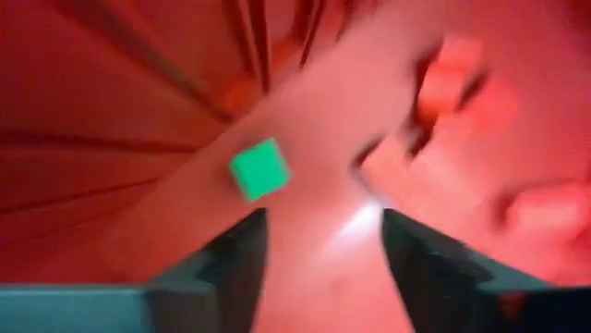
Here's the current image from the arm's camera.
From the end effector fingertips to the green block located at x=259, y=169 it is 4 in.
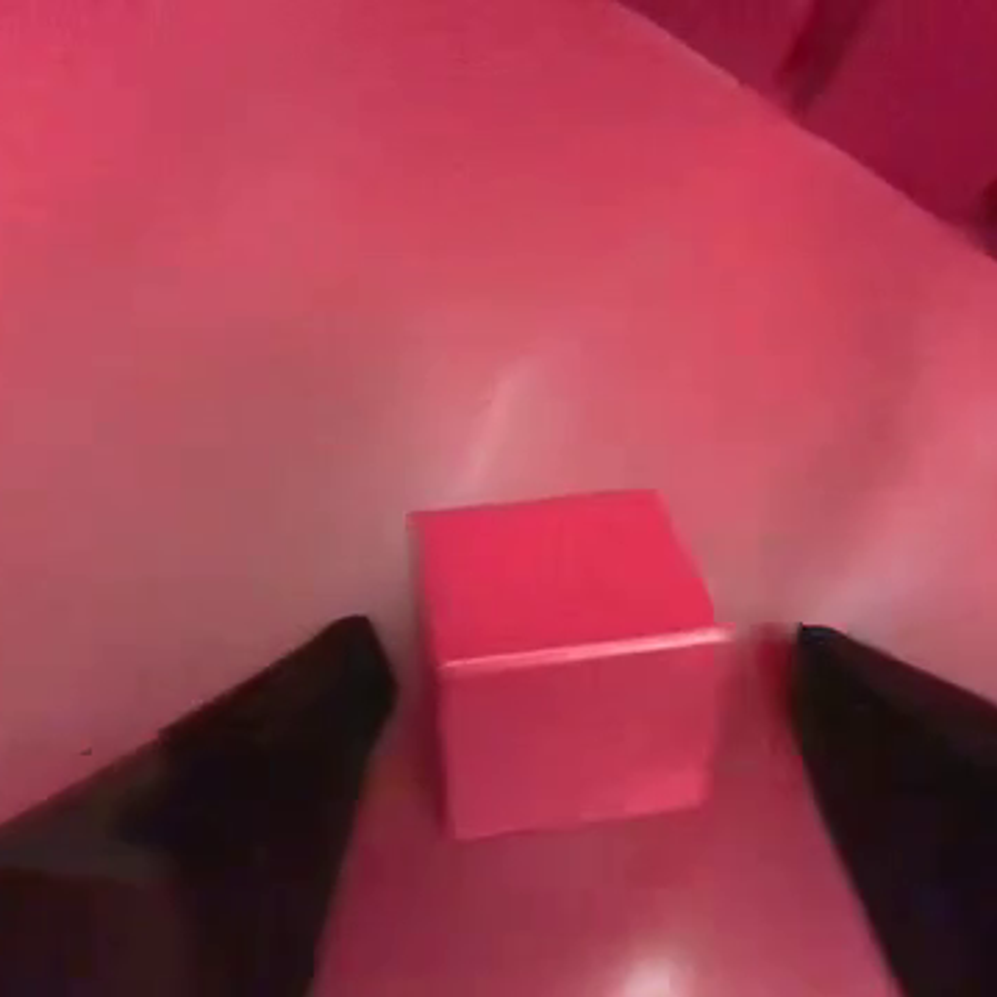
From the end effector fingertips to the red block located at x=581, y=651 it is 1 in.
